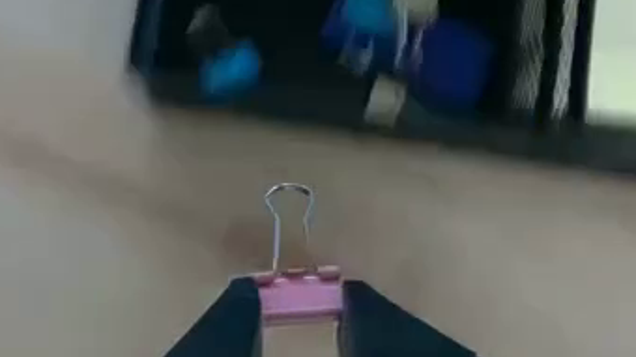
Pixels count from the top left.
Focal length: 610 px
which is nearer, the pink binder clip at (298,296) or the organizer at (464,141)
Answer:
The pink binder clip.
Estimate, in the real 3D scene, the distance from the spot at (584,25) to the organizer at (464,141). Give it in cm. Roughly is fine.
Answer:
5 cm.
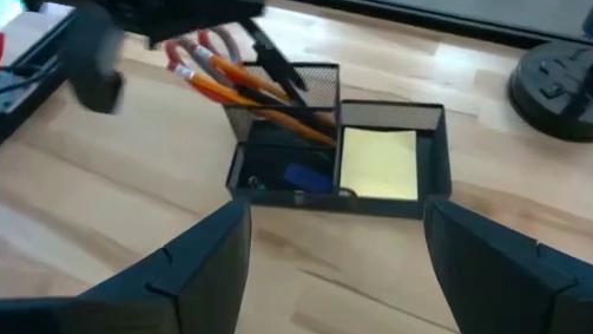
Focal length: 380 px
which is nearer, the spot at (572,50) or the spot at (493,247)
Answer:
The spot at (493,247).
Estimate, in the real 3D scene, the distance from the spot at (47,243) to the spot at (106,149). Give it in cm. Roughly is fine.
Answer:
12 cm.
